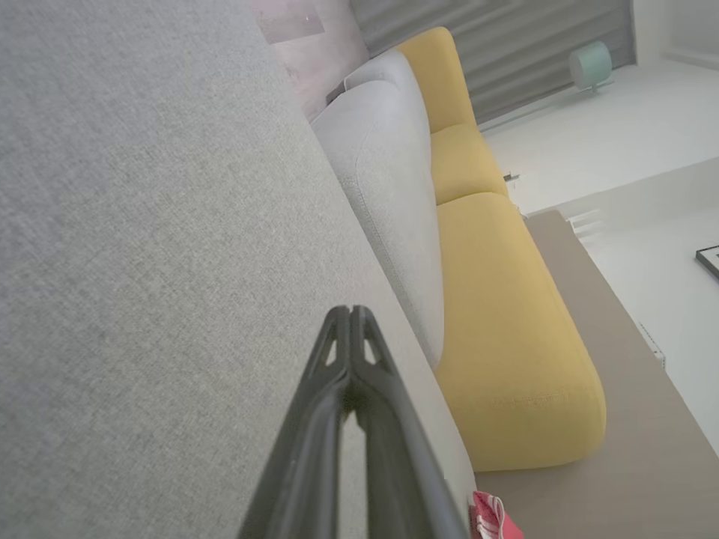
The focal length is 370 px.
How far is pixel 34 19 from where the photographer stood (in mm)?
137

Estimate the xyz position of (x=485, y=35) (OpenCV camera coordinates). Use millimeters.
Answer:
(1069, -1995, 3177)

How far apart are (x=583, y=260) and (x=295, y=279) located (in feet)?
5.309

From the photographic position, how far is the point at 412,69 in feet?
8.589

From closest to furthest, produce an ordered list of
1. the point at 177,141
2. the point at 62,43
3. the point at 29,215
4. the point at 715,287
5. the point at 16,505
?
1. the point at 16,505
2. the point at 29,215
3. the point at 62,43
4. the point at 177,141
5. the point at 715,287

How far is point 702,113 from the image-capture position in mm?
2085

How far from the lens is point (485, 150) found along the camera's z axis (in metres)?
2.135

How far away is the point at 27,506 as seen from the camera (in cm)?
9.8

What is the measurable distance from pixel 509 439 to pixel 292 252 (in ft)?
2.834

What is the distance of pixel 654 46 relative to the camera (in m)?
3.025

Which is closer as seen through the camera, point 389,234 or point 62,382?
point 62,382

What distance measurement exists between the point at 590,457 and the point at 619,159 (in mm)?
1754

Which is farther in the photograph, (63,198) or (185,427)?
(185,427)

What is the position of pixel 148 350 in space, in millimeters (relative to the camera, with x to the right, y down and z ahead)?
(-86, 33, 143)

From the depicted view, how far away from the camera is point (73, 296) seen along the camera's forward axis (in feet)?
0.406

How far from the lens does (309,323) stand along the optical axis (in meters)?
0.253

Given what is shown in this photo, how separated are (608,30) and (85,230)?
410.7 cm

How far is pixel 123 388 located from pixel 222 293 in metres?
0.067

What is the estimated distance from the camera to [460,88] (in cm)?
267.0

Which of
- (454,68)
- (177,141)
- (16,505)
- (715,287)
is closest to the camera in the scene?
(16,505)

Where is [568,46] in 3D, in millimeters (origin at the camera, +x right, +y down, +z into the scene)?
(1759, -1879, 3134)

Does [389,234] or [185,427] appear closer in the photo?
[185,427]

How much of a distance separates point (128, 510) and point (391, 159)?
0.817 metres
